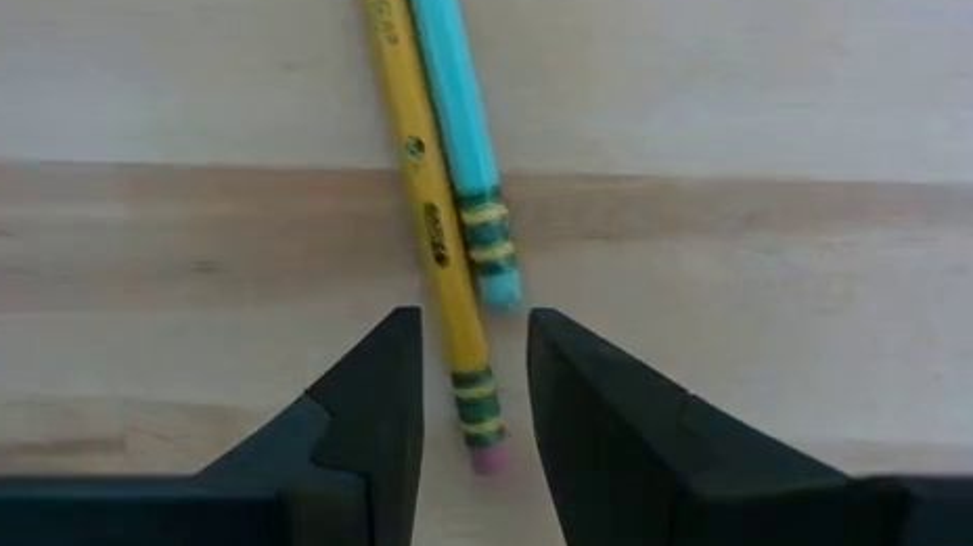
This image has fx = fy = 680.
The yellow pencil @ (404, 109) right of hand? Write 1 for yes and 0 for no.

0

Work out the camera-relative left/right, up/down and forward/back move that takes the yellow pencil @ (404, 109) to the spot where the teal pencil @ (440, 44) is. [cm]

Right by 0.6 cm; up by 1.0 cm; back by 0.3 cm.

